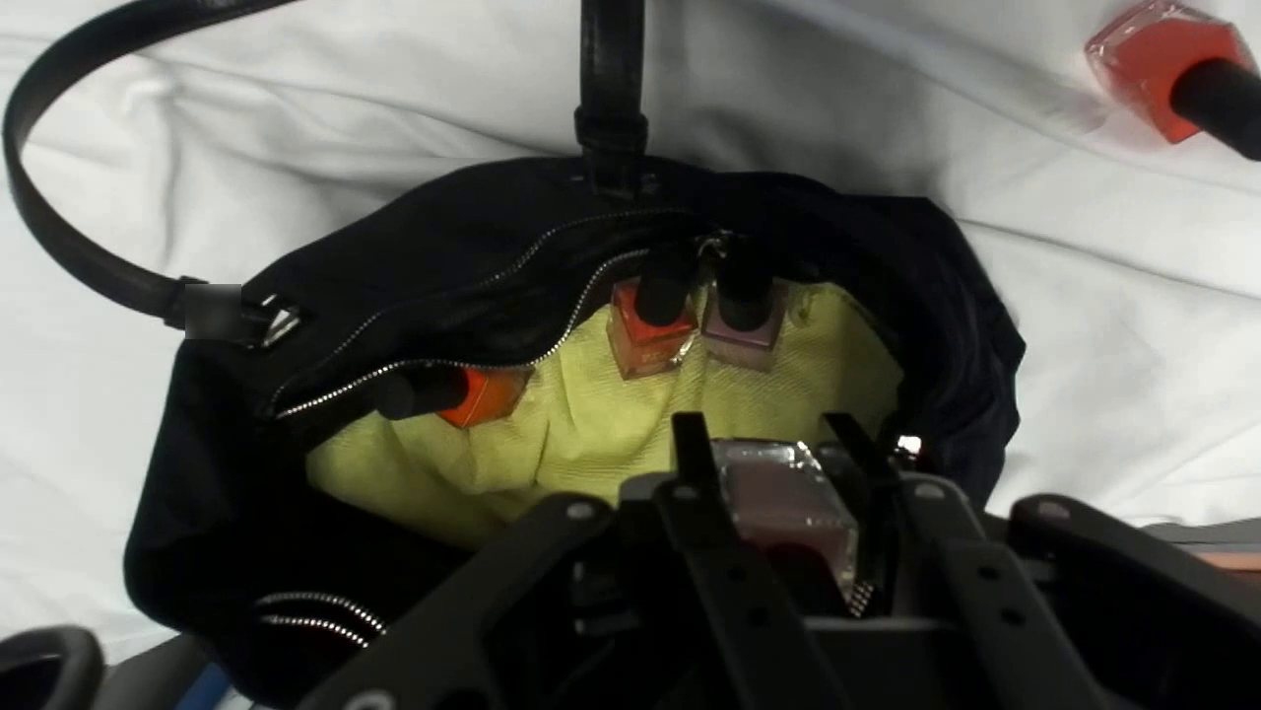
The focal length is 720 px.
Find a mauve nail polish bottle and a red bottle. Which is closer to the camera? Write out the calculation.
Mauve nail polish bottle: at (742, 323), depth ≈ 24.7 cm
Red bottle: at (1170, 57), depth ≈ 21.8 cm
Compare the depths: 21.8 < 24.7
Closer to the camera: red bottle
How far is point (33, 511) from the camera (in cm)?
47.7
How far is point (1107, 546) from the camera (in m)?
0.11
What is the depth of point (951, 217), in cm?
29.0
